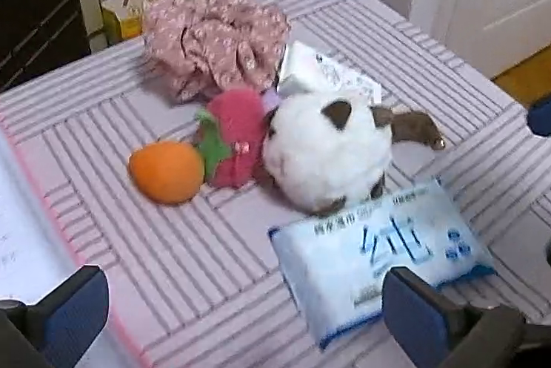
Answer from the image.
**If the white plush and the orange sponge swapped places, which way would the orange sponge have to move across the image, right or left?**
Right.

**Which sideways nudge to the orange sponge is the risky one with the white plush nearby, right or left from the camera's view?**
Right.

